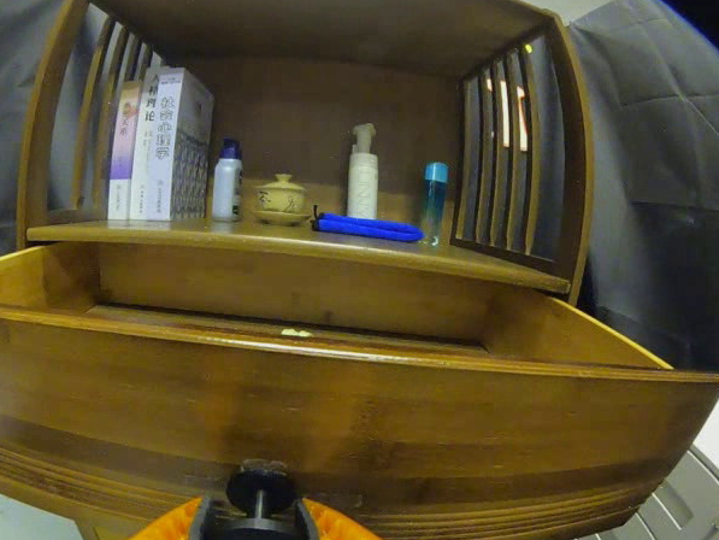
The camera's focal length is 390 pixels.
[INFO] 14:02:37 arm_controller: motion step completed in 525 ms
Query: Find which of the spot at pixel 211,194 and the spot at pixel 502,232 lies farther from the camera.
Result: Of the spot at pixel 211,194 and the spot at pixel 502,232, the camera is farther from the spot at pixel 211,194.
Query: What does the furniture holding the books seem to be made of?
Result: It seems to be made of brown wood, possibly bamboo.
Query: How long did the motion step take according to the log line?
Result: The motion step took 525 ms.
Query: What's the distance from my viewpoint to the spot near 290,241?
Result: Looking through the camera, the spot near 290,241 is about 32.1 centimetres away.
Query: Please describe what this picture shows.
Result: A gripper is in front of an open wooden drawer, with a shelf above it holding books, bottles, a small lidded cup and a blue fabric-like item.
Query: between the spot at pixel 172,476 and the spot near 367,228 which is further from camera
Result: Comparing the spot at pixel 172,476 with the spot near 367,228, the object at greater depth is the spot near 367,228.
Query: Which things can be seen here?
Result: There are three books, a few bottles, a lidded cup on a saucer, a bright blue folded item, a wooden shelf, an open drawer and part of a gripper.
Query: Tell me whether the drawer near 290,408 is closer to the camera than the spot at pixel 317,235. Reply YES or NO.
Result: YES
